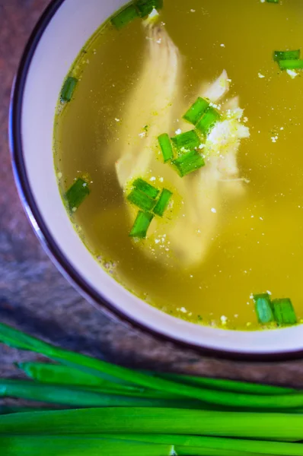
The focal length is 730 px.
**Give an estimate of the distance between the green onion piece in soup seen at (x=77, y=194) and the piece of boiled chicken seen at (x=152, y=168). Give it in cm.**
The direct distance between the green onion piece in soup seen at (x=77, y=194) and the piece of boiled chicken seen at (x=152, y=168) works out to 2.5 centimetres.

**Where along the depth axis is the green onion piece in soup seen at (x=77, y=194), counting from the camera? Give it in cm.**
In camera coordinates, the green onion piece in soup seen at (x=77, y=194) has a depth of 21.9 centimetres.

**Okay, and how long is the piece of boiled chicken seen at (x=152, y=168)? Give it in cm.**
Measured along its longest side, the piece of boiled chicken seen at (x=152, y=168) is about 7.5 centimetres.

